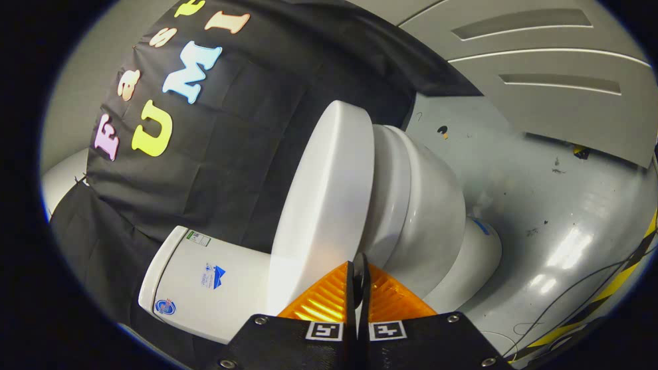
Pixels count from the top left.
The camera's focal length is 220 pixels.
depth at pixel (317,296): 0.10 m
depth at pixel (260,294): 0.36 m
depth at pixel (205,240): 0.44 m
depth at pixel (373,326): 0.07 m
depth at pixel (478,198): 0.39 m
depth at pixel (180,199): 0.96 m
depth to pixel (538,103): 0.17 m
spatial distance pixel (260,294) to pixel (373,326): 0.38 m
